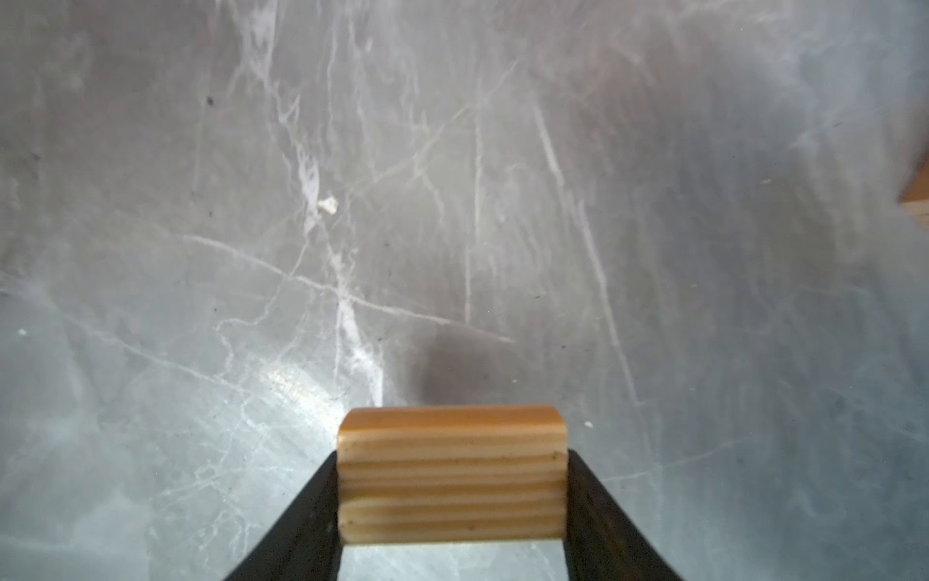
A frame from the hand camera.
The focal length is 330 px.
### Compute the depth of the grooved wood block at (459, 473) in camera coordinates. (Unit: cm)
8.4 cm.

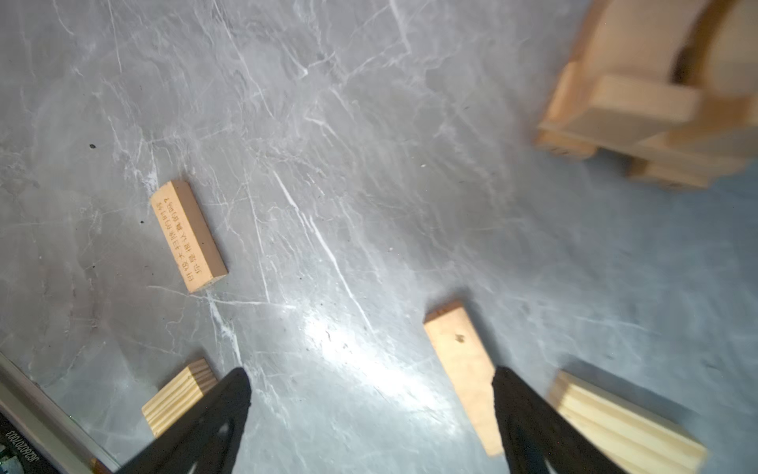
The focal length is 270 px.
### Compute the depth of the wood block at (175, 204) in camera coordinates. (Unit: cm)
19.4 cm.

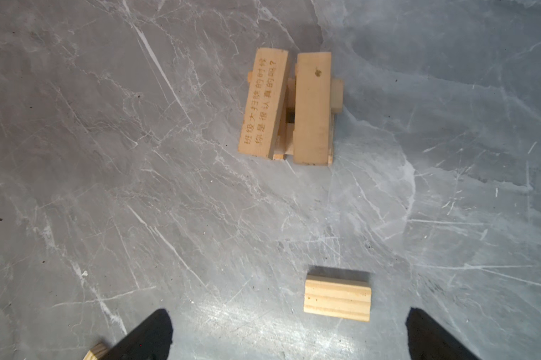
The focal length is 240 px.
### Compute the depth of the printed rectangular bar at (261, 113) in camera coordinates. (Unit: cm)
17.5 cm.

